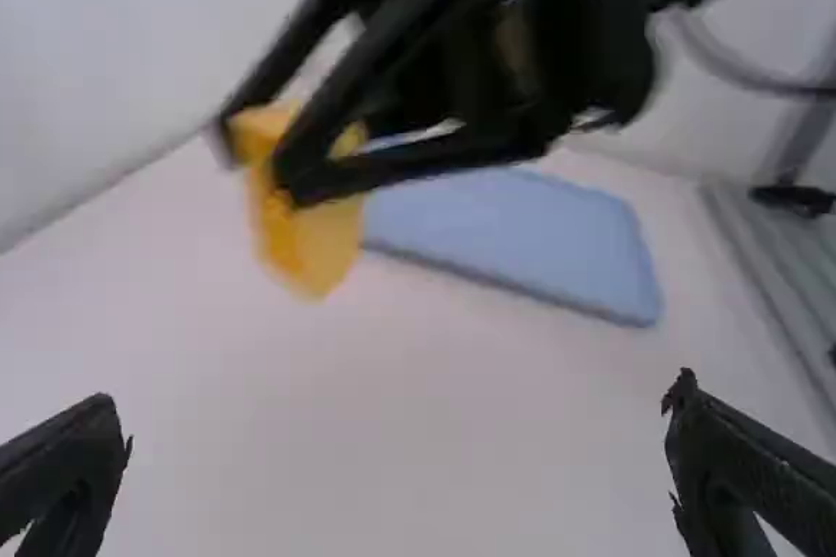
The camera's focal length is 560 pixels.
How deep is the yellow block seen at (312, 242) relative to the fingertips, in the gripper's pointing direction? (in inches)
about 3.0 in
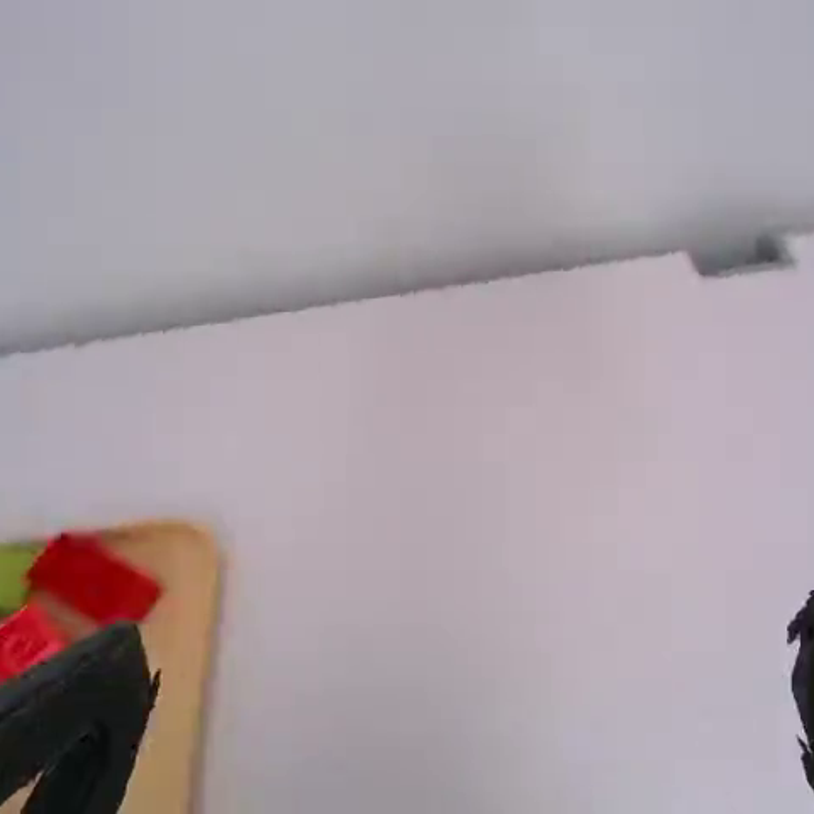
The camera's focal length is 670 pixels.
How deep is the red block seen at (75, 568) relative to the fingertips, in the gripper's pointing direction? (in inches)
about 8.0 in
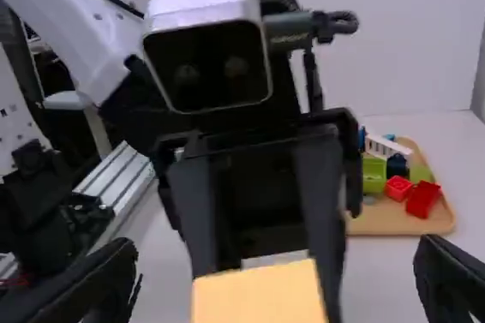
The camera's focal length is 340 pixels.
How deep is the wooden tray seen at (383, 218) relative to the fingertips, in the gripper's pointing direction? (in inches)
about 12.8 in
